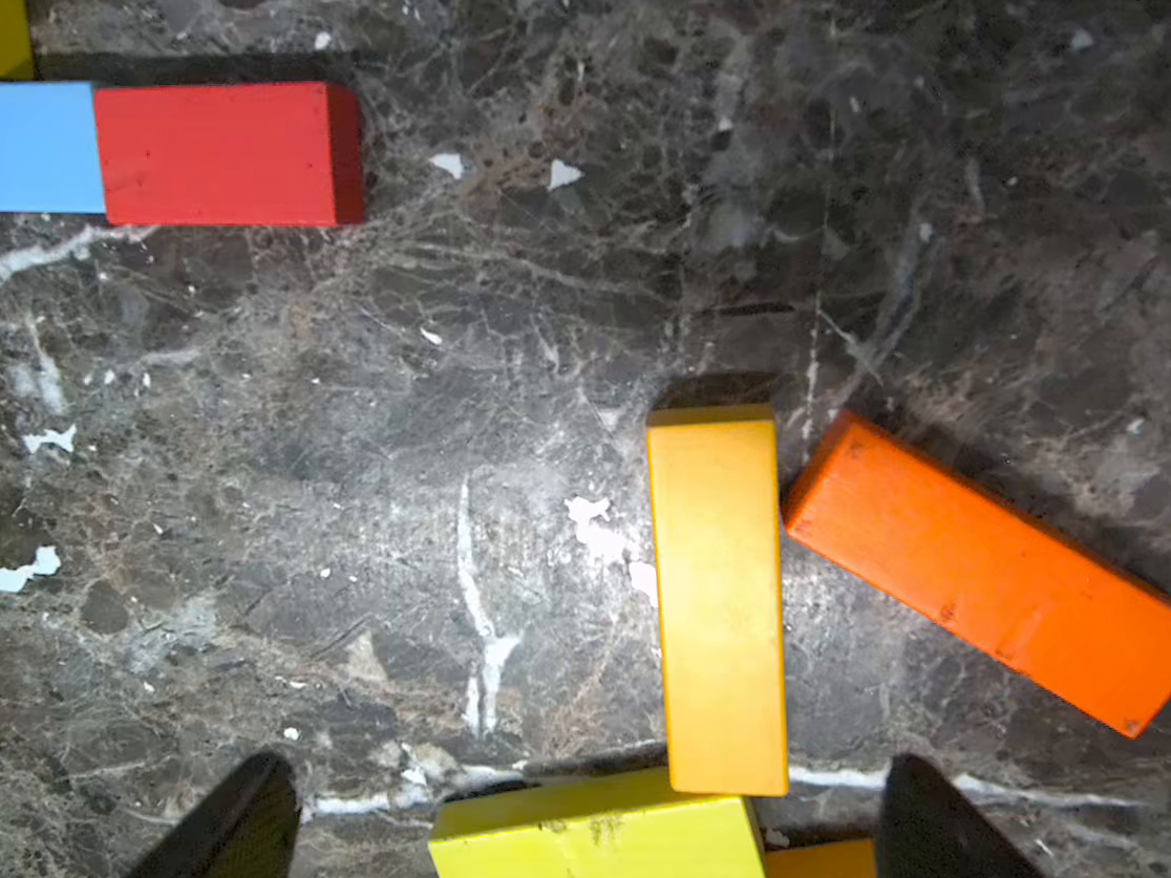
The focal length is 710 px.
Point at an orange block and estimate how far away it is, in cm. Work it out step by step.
Position in the image: (886, 513)
Edge pixels: (961, 637), (1030, 521)
Size in pixels = sqrt((1030 - 961)^2 + (637 - 521)^2) = 135 px
Physical size ≈ 2.8 cm
Distance = focal length * physical size / size in pixels = 710 * 2.8 / 135 = 14.7 cm
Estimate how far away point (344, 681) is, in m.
0.204
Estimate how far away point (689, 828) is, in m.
0.179
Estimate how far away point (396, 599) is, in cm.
19.5
